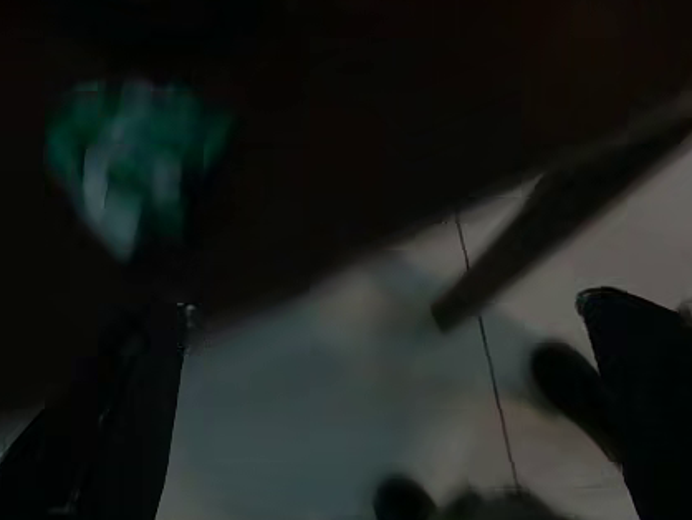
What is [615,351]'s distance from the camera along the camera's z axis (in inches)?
3.92

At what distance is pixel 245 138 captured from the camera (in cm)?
16.9

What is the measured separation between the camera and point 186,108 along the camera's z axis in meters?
0.163

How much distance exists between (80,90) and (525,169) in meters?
0.117

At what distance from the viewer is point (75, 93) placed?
16.8cm

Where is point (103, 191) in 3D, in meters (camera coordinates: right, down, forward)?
(-0.057, -0.016, 0.154)

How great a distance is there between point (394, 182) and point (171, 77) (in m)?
0.064

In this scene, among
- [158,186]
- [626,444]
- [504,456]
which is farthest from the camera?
[504,456]

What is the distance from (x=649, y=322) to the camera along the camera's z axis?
9.5 cm

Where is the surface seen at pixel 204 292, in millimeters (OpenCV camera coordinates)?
(-33, 7, 157)

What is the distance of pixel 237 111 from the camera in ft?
0.562

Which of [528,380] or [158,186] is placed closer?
[158,186]

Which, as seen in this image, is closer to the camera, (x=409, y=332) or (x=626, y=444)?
(x=626, y=444)

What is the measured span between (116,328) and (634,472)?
7.2 cm

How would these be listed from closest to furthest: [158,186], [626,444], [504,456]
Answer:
[626,444]
[158,186]
[504,456]

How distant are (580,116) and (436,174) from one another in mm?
44

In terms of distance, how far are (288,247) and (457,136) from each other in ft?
0.176

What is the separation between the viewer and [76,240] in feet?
0.517

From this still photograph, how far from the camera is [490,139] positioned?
0.177m

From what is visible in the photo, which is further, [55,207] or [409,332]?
[409,332]

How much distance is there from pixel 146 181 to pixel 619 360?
10.9 centimetres

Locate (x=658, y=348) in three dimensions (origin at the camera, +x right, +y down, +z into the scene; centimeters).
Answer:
(4.1, 1.1, 9.0)

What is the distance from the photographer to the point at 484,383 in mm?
871
